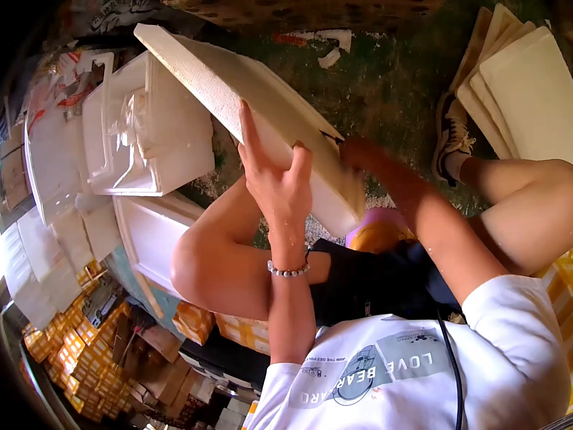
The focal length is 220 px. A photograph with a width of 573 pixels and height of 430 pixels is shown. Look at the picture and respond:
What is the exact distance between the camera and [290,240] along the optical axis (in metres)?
0.288

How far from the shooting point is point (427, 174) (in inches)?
23.59

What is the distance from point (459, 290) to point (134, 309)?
2.850 meters

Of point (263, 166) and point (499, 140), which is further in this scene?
point (499, 140)

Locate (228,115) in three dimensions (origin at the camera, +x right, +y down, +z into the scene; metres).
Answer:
(-0.083, -0.134, 0.270)

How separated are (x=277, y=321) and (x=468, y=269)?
11.37 inches

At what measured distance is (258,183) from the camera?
0.274m

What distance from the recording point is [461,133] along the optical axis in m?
0.427

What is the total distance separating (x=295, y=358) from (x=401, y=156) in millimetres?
625

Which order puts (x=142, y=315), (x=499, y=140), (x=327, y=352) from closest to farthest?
(x=327, y=352), (x=499, y=140), (x=142, y=315)

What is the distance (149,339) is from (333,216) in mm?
2816

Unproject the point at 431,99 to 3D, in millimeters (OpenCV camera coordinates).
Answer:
(426, -360, 492)

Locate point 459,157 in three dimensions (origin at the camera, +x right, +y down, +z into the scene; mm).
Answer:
(449, -155, 432)

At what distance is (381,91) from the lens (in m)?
0.535

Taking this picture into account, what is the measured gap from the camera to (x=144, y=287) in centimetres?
104.6

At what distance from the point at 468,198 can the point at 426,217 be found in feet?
1.679

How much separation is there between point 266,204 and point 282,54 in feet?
1.912

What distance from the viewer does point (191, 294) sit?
0.307 m

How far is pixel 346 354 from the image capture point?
0.292 meters

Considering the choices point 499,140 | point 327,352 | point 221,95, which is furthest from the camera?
point 499,140

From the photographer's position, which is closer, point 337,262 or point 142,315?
point 337,262

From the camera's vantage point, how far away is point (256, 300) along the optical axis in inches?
13.78
